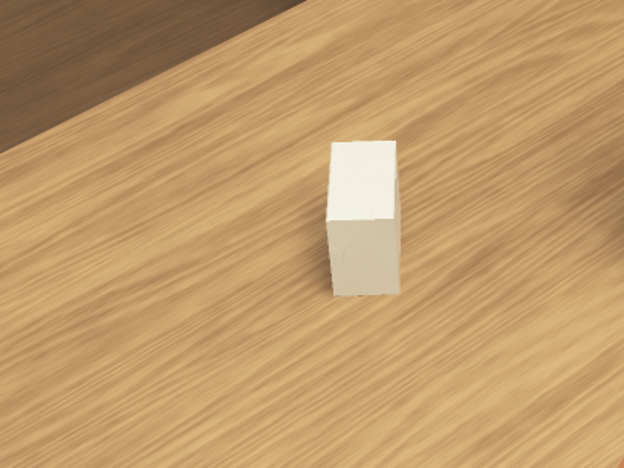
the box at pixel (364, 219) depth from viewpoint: 85 cm
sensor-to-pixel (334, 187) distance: 87 cm
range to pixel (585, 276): 88 cm
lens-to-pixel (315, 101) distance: 101 cm
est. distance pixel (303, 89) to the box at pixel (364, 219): 19 cm
